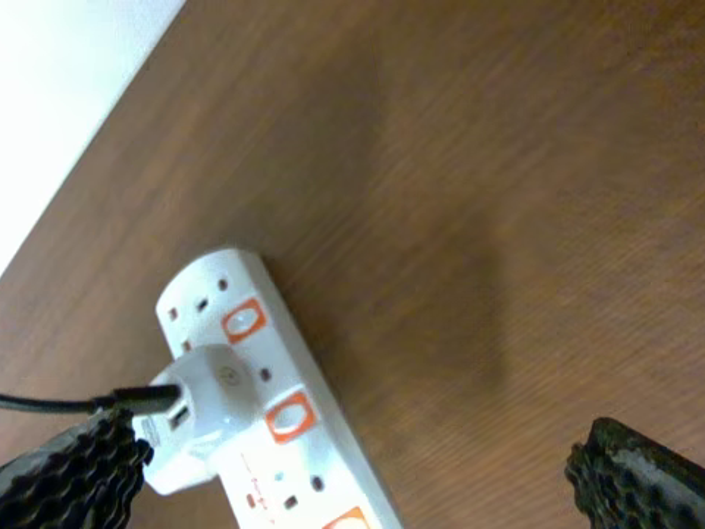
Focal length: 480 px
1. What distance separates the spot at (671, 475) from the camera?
2.6 in
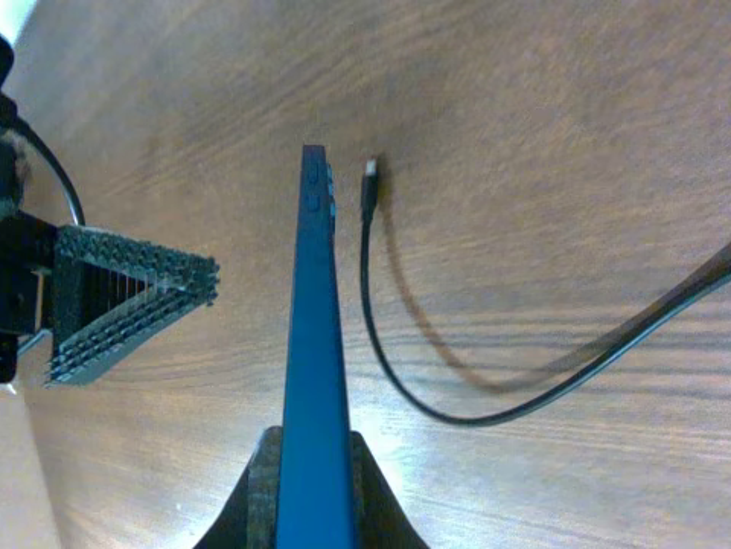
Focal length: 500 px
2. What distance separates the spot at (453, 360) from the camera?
10.2 in
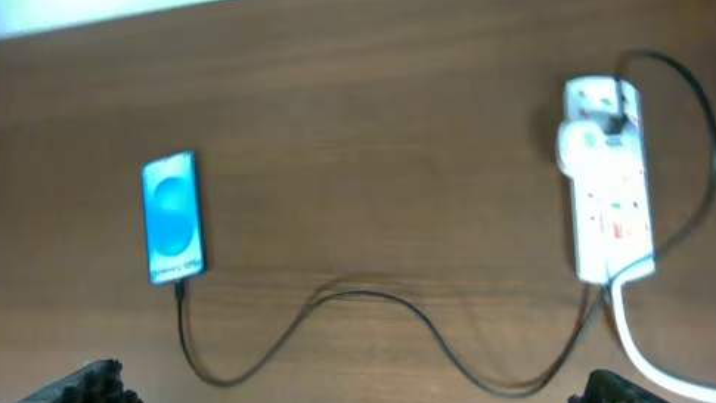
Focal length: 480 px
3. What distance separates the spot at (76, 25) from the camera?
28.8 in
